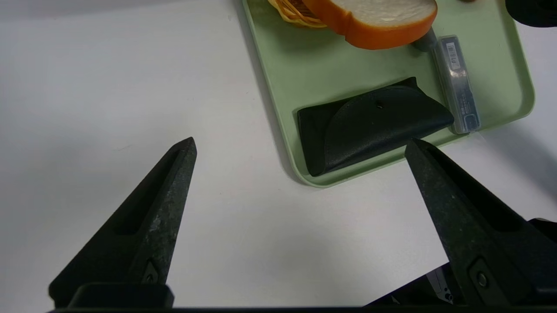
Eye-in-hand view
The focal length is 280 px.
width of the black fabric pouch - 65mm
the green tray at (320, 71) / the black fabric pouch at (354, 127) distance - 80mm
